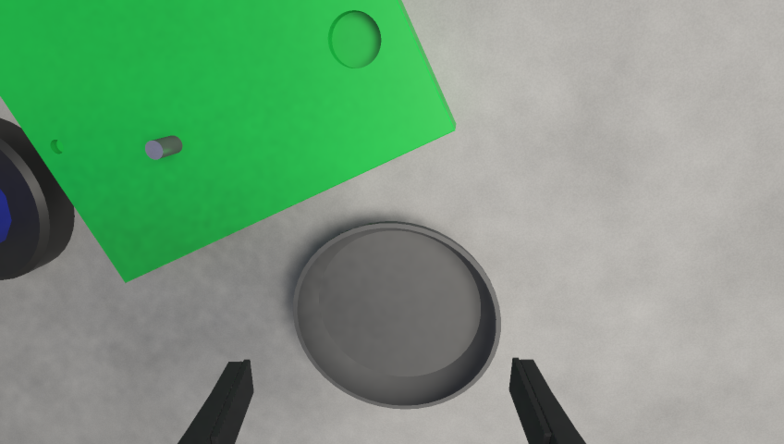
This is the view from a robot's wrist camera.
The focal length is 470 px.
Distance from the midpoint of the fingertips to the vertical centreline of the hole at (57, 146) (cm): 17.8
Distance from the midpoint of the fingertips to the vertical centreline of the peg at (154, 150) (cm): 12.2
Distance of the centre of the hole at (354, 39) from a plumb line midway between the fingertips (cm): 9.7
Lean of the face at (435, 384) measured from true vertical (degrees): 29
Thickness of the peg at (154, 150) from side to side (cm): 0.8
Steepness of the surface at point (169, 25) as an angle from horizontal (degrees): 0
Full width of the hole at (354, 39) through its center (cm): 2.2
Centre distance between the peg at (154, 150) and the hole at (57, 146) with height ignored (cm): 6.1
